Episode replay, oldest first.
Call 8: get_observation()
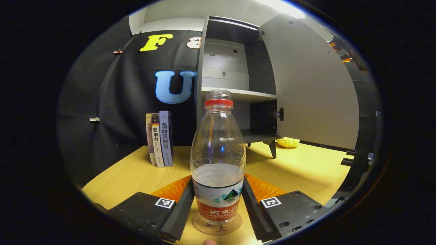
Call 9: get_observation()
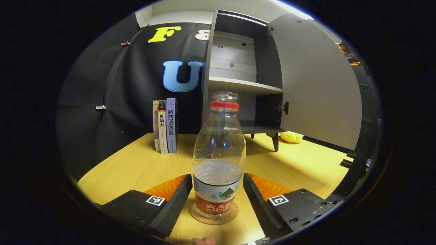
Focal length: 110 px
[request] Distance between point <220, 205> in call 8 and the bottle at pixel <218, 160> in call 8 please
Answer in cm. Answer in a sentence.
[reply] The direct distance between point <220, 205> in call 8 and the bottle at pixel <218, 160> in call 8 works out to 7 cm.
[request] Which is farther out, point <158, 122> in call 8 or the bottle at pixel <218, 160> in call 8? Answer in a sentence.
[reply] Comparing the bottle at pixel <218, 160> in call 8 and point <158, 122> in call 8, the more distant object is point <158, 122> in call 8.
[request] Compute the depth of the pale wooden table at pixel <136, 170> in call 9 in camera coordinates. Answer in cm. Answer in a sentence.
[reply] The pale wooden table at pixel <136, 170> in call 9 lies at roughly 25 cm from the camera.
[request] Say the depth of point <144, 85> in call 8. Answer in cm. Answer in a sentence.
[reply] The image puts point <144, 85> in call 8 at a depth of 62 cm.
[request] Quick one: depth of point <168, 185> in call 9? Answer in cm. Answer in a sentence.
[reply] The camera sees point <168, 185> in call 9 at a depth of 10 cm.
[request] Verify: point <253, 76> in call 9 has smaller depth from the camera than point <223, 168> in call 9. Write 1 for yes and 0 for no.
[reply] 0
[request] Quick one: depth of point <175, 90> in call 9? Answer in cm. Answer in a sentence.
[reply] In camera coordinates, point <175, 90> in call 9 has a depth of 69 cm.
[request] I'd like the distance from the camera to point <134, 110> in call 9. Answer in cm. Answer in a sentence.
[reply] The depth of point <134, 110> in call 9 is 63 cm.
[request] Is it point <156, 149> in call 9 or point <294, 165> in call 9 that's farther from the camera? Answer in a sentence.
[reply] Out of point <156, 149> in call 9 and point <294, 165> in call 9, the one further from the camera is point <156, 149> in call 9.
